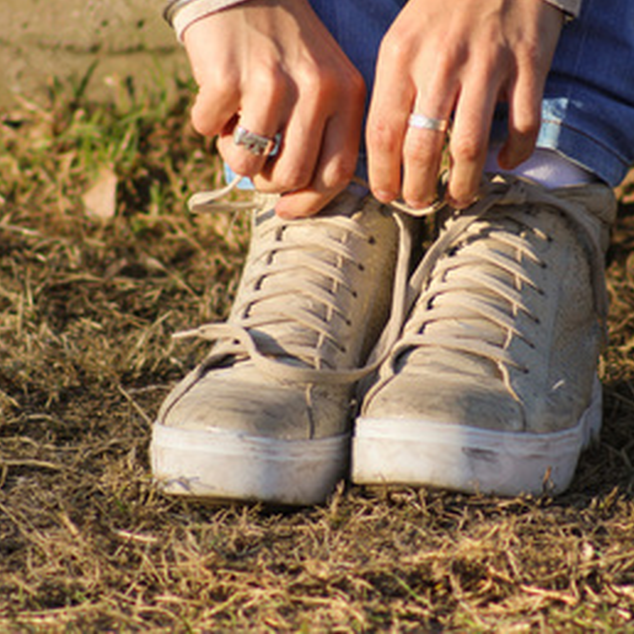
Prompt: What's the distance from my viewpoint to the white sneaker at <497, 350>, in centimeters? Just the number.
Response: 79.7

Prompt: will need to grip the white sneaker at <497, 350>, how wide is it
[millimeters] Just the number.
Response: 92

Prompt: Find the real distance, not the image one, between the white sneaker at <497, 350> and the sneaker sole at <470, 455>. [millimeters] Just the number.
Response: 58

